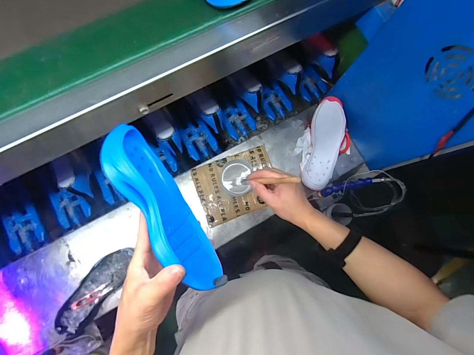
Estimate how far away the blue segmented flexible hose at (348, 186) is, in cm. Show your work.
Edge pixels: (318, 193), (371, 179)
True span: about 15.5 cm
Span in the image = sqrt((371 - 318)^2 + (193 - 179)^2) = 55 px
Focal length: about 240 px
Depth = focal length * true span / span in the image = 240 * 15.5 / 55 = 67.6 cm
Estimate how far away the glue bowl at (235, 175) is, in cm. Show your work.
Edge pixels: (236, 159), (236, 196)
True span: about 10.4 cm
Span in the image = 196 - 159 = 37 px
Depth = focal length * true span / span in the image = 240 * 10.4 / 37 = 67.5 cm
